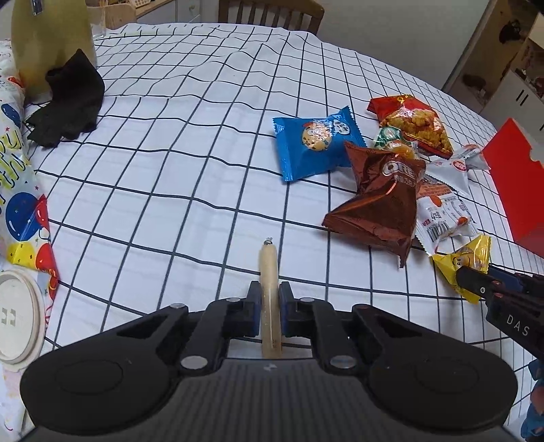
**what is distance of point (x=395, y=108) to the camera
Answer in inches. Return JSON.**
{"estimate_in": 10.4}

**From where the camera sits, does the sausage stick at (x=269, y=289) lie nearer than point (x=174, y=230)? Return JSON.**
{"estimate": true}

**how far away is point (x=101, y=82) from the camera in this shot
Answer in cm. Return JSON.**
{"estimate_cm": 23.2}

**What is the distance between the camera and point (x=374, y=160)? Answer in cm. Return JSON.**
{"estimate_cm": 18.7}

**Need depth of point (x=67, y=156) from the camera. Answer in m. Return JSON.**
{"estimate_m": 0.199}

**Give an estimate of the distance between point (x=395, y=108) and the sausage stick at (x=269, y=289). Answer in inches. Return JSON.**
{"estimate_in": 10.6}

